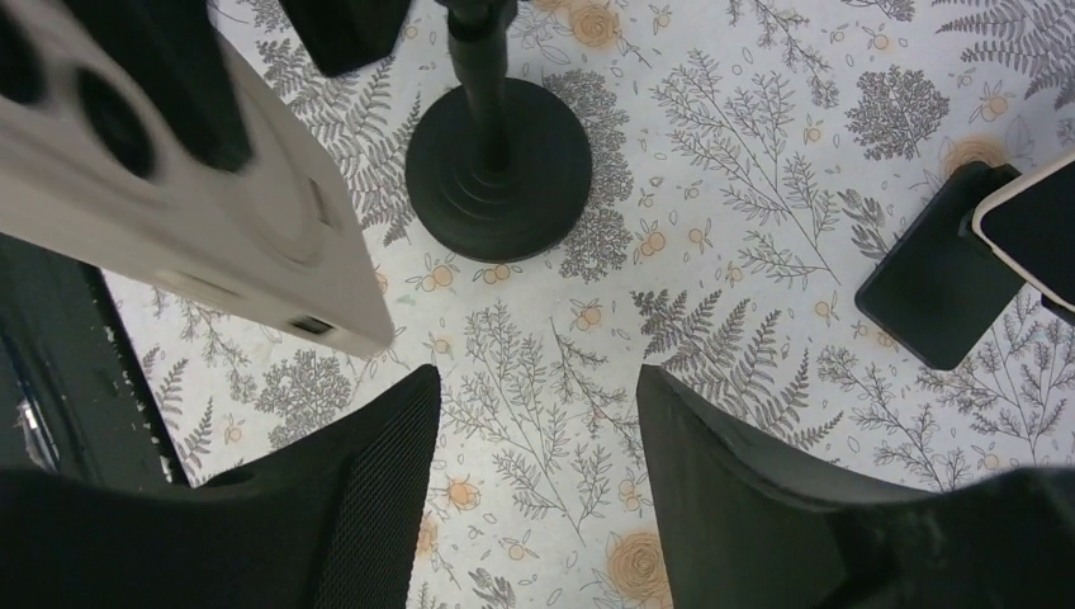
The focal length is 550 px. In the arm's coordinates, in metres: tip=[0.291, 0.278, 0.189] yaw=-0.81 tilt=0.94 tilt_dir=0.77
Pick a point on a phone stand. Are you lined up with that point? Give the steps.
Phone stand: at (498, 152)
Spot straight below the gripper: (550, 360)
Gap right in the picture ≈ -0.026 m
Gap up in the picture ≈ 0.115 m
Picture right, in the arm's axes = (cos(yaw), sin(yaw)) = (cos(-0.81), sin(-0.81)) = (0.689, -0.724)
Picture up, in the arm's axes = (-sin(yaw), cos(yaw)) = (0.724, 0.689)
Move = gap right × picture right + gap up × picture up = -0.026 × (0.689, -0.724) + 0.115 × (0.724, 0.689) = (0.065, 0.098) m
Goal = tip + move = (0.291, 0.278) + (0.065, 0.098) = (0.356, 0.376) m
Distance to move = √(0.065² + 0.098²) = 0.118 m
Lined up (within 0.02 m)? 0.118 ≥ 0.02, so no
